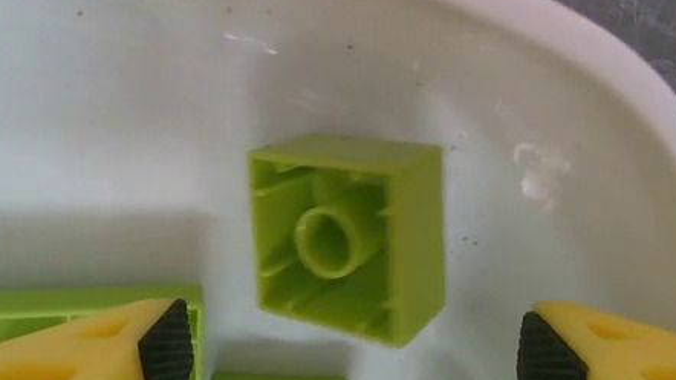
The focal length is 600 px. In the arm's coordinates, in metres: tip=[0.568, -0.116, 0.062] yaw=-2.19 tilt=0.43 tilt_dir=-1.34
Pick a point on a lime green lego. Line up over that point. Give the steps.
Lime green lego: at (346, 207)
Where the gripper would land: (329, 285)
Offset right in the picture: about 0.003 m
Offset up in the picture: about 0.015 m
Picture right, in the arm's axes = (cos(yaw), sin(yaw)) = (cos(-2.19), sin(-2.19)) = (-0.580, -0.814)
Picture up, in the arm's axes = (-sin(yaw), cos(yaw)) = (0.814, -0.580)
Move = offset right * picture right + offset up * picture up = 0.003 * (-0.580, -0.814) + 0.015 * (0.814, -0.580) = (0.010, -0.011) m
New position = tip + move = (0.568, -0.116) + (0.010, -0.011) = (0.578, -0.127) m
Length of the move = sqrt(0.010^2 + (-0.011)^2) = 0.015 m
Already lined up (within 0.02 m)? 0.015 < 0.02, so yes
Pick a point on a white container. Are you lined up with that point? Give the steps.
White container: at (112, 5)
Where the gripper would land: (329, 285)
Offset right in the picture: about -0.035 m
Offset up in the picture: about 0.051 m
Picture right, in the arm's axes = (cos(yaw), sin(yaw)) = (cos(-2.19), sin(-2.19)) = (-0.580, -0.814)
Picture up, in the arm's axes = (-sin(yaw), cos(yaw)) = (0.814, -0.580)
Move = offset right * picture right + offset up * picture up = -0.035 * (-0.580, -0.814) + 0.051 * (0.814, -0.580) = (0.062, -0.001) m
New position = tip + move = (0.568, -0.116) + (0.062, -0.001) = (0.630, -0.117) m
Length of the move = sqrt(0.062^2 + (-0.001)^2) = 0.062 m
Lined up (within 0.02 m)? 0.062 >= 0.02, so no
